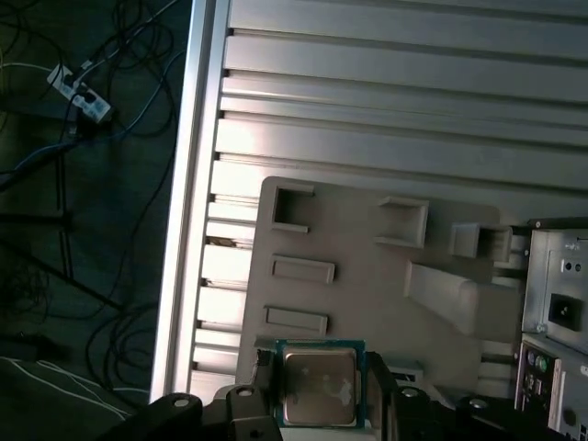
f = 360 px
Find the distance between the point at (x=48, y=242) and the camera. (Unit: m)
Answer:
1.192 m.
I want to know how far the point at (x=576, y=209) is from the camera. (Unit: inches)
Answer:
13.0 in.
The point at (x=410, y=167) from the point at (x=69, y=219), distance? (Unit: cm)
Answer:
121.4 cm.
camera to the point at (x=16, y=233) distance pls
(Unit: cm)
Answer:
119.3 cm.
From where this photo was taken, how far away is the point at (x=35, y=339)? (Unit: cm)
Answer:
120.7 cm.
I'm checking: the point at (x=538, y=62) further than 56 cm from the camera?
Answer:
Nope.
